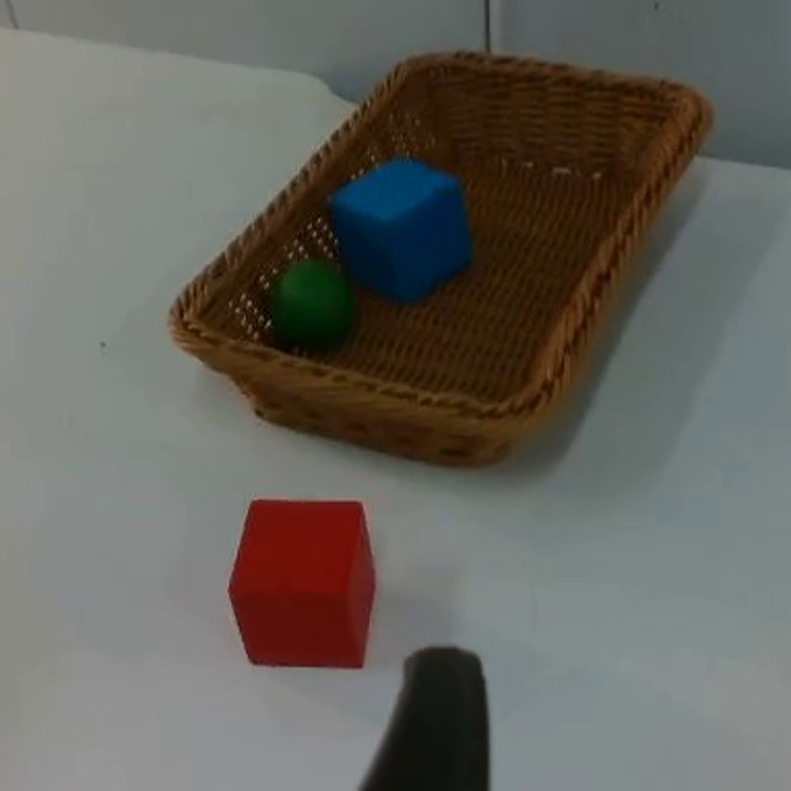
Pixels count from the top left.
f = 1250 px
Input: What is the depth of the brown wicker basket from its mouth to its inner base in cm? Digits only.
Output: 5.5
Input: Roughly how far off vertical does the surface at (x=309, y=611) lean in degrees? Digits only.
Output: 3
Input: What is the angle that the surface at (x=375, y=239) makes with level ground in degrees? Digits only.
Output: 87
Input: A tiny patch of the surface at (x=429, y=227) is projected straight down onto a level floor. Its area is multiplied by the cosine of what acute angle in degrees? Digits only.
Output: 87
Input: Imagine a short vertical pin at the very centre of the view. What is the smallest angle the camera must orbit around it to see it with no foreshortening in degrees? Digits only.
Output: 41
